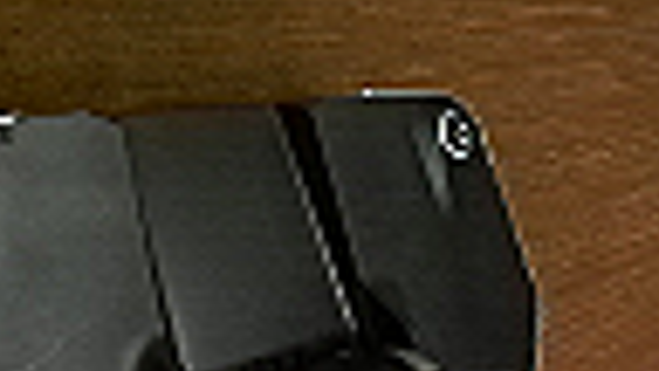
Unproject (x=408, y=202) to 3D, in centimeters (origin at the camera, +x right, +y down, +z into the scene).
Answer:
(8.0, 1.7, 65.5)

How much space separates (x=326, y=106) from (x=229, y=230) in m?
0.16

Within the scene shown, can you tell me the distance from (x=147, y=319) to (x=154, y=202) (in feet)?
0.38

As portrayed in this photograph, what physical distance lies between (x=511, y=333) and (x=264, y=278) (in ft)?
0.95

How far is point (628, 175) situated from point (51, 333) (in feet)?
3.26

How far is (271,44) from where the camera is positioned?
75.9 cm

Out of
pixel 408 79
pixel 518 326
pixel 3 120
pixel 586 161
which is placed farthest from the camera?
pixel 586 161

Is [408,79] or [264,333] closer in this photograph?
[264,333]

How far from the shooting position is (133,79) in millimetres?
659

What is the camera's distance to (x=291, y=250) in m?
0.60

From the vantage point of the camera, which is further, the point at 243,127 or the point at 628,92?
the point at 628,92

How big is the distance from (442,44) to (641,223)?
0.48 meters

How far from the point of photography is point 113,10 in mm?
715

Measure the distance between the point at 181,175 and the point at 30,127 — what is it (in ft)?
0.48

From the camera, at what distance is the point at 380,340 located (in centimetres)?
58.8

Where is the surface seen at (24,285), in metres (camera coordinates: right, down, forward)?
(-0.224, 0.073, 0.445)

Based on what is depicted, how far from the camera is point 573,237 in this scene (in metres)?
1.07

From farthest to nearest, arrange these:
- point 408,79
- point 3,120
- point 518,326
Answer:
point 408,79, point 518,326, point 3,120

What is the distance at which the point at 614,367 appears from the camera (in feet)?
3.58

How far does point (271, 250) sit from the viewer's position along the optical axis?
59.1 centimetres

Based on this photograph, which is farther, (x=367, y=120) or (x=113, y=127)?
(x=367, y=120)

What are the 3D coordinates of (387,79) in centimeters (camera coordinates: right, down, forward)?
(7.9, -14.7, 86.2)

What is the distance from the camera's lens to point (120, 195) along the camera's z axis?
49.7 centimetres
